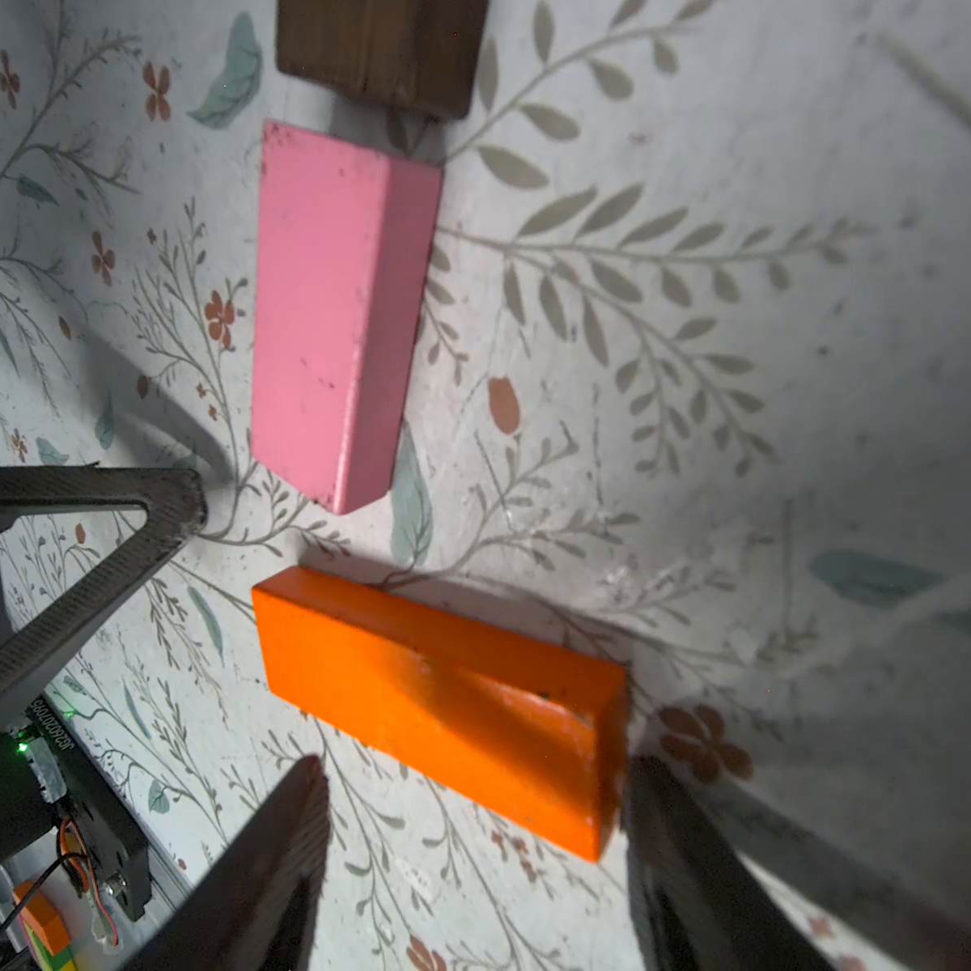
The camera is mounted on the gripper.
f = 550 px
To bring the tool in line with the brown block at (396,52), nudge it left.
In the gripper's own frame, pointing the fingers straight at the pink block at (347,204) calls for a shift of 2.2cm to the left and 8.5cm up.
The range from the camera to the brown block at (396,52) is 7.5cm.
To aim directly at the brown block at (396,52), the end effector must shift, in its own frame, up.
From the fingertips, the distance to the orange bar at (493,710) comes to 1.2cm.
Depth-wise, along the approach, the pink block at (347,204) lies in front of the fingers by 3.2cm.
